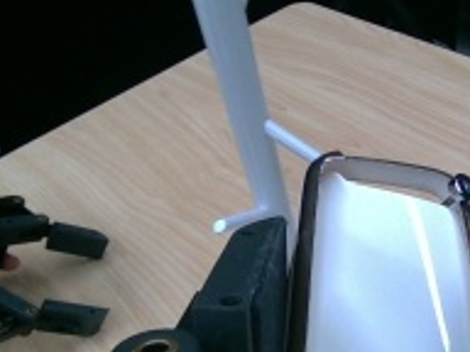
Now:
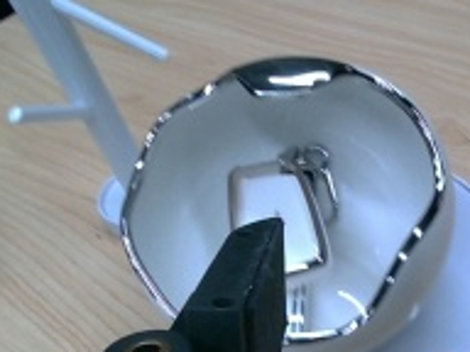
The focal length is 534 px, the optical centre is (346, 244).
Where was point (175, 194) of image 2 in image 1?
hidden
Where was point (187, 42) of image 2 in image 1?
[334, 119]
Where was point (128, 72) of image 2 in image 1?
hidden
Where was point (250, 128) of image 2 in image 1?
hidden
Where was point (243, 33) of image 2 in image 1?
[388, 117]
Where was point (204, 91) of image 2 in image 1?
hidden
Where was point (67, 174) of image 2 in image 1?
[217, 240]
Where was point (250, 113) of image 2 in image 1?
hidden
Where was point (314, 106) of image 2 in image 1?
out of view
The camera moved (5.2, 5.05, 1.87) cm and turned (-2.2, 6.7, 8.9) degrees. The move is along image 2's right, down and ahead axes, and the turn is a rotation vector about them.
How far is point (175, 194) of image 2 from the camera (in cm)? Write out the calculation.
Match in image 1: hidden, so can't triangulate
Depth: about 24.6 cm
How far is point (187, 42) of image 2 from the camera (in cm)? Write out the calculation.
Match in image 1: (334, 119)
Lens distortion: small
With the camera's turn undone = (334, 119) rotated by (2.2, -6.7, -8.9) degrees = (250, 104)
Disparity in x = 250 - 187 = 63 px
Pixels from centre = 250 - 346 = -96 px
Depth = (focal length * move right - pixels from centre * move ahead) / disparity = (534 * 5.2 - (-96) * 1.87) / 63 = (2776.8 - (-179.52)) / 63 = 2956.32 / 63 = 46.9 cm
